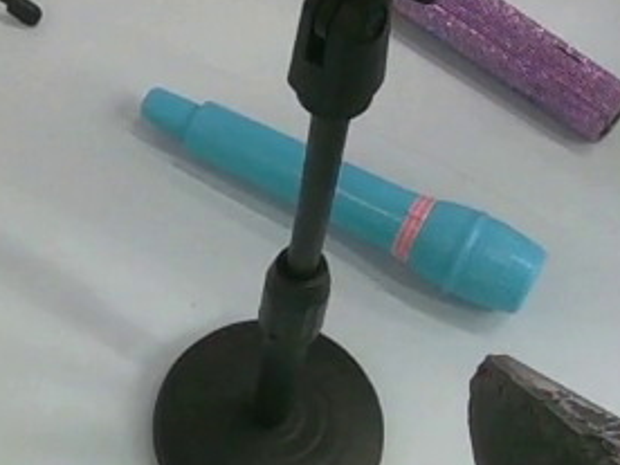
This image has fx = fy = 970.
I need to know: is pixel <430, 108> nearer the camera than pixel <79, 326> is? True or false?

False.

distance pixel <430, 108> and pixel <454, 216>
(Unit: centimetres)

I'd say 11.6cm.

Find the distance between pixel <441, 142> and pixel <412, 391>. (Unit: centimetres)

Around 16.3cm, point to point.

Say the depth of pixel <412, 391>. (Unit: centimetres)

It's roughly 48.8cm from the lens.

